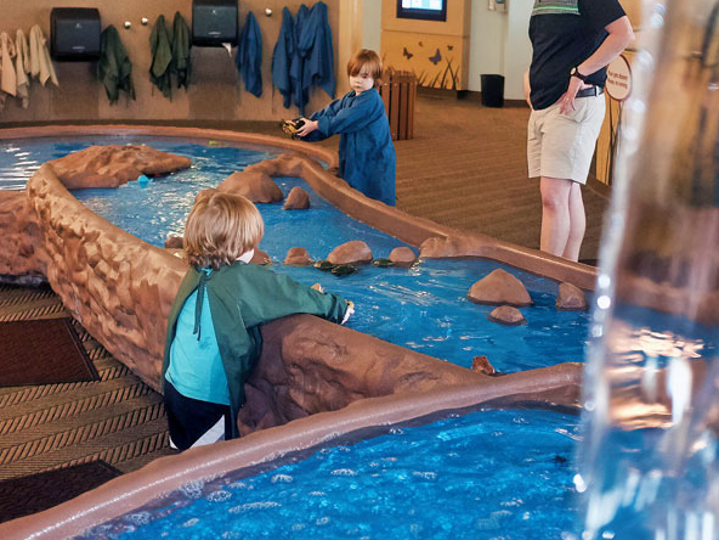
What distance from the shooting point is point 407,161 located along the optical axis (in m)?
9.29

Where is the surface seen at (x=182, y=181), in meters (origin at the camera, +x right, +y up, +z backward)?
(-1.01, 0.50, -6.64)

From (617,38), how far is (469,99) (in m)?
8.38

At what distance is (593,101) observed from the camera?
16.5ft

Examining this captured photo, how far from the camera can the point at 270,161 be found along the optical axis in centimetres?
670

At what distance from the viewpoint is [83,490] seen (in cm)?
344

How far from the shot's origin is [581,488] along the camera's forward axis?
9.11 ft

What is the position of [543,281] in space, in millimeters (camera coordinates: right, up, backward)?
(740, -47, -4638)

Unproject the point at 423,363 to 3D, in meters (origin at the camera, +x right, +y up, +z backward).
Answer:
(0.18, -0.26, -3.28)

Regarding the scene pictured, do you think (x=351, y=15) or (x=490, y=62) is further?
(x=490, y=62)

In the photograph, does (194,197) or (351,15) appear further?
(351,15)

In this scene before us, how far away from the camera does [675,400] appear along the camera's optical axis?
193 centimetres

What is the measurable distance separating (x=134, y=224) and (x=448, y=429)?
2860mm

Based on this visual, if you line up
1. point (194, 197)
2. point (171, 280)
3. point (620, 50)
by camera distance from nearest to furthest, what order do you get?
1. point (171, 280)
2. point (620, 50)
3. point (194, 197)

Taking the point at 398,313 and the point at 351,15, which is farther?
the point at 351,15

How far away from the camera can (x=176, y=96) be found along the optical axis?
10907 millimetres

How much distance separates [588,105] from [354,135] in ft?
5.23

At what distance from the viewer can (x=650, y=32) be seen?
1426 mm

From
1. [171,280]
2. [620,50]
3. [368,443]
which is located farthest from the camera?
[620,50]

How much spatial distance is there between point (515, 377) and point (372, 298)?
1189 millimetres

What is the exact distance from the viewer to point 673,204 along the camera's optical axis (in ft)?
4.73

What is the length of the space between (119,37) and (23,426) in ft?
23.5

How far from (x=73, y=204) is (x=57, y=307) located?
62cm
